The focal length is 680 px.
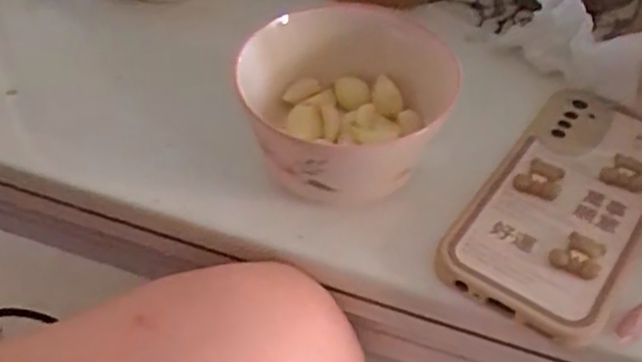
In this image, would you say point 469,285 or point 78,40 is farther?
point 78,40

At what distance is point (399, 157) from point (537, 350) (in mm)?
111

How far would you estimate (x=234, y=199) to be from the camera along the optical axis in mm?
358

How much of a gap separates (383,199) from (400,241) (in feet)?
0.09

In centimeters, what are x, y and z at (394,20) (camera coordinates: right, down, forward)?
(4.0, -8.7, 37.1)

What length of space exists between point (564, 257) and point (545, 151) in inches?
2.97

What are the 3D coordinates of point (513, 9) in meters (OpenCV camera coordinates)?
(0.137, -0.122, 0.490)

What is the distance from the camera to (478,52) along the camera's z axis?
45.5cm

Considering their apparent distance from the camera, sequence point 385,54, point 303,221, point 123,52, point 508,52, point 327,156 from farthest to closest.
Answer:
point 123,52 > point 508,52 > point 385,54 > point 303,221 > point 327,156

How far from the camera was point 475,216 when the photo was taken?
1.126ft

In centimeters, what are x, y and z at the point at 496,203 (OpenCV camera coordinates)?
(8.9, 1.2, 34.8)

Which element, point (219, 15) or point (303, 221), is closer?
point (303, 221)

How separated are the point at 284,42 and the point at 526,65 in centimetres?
15.9

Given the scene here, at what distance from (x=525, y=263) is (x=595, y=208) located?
0.178 feet

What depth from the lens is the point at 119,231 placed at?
389 millimetres

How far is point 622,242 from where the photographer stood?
33.5 centimetres

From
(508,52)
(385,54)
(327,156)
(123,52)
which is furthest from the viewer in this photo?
(123,52)

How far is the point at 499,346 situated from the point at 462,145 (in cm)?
11.8

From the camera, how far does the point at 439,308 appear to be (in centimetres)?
33.4

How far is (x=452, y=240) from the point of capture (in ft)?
1.09

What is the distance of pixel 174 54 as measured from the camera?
536 mm

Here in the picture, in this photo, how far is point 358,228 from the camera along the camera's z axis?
348mm
